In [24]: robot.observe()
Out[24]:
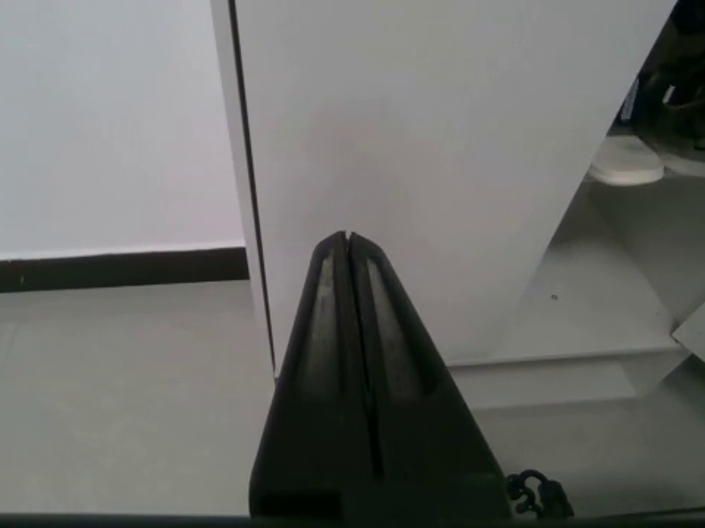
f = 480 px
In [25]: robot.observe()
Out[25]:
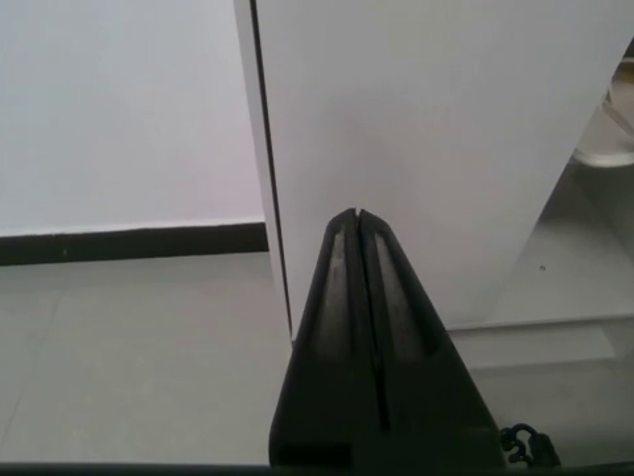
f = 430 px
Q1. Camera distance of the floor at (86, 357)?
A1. The floor at (86, 357) sits about 57.8 cm away.

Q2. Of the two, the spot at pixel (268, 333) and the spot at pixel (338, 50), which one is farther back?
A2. It would be the spot at pixel (268, 333).

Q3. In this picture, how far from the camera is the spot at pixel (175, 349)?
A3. Estimated at 58.5 cm.

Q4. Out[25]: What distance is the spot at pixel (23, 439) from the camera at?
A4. I'd say 51.6 cm.

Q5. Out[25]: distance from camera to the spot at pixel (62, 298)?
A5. 63.1 cm, roughly.

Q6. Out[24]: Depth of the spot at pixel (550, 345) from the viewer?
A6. Somewhere near 50.7 cm.

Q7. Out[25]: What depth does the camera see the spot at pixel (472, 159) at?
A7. I'd estimate 29.1 cm.

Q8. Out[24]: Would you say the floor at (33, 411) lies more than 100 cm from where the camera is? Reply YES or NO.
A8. NO

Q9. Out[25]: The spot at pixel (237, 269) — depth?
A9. It's roughly 65.8 cm from the lens.

